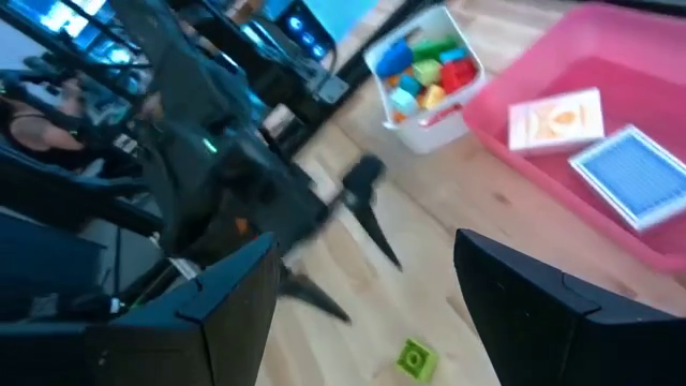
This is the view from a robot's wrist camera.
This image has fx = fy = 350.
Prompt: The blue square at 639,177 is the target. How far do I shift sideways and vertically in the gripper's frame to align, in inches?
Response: Right: 10.4 inches, down: 1.8 inches.

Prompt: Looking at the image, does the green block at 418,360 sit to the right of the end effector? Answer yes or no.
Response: Yes

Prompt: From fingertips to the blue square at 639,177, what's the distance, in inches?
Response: roughly 13.3 inches

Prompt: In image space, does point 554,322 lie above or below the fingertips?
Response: Below.

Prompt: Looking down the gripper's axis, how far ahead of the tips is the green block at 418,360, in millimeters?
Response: Approximately 178 millimeters.

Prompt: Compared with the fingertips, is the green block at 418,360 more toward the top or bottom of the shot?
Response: Bottom.

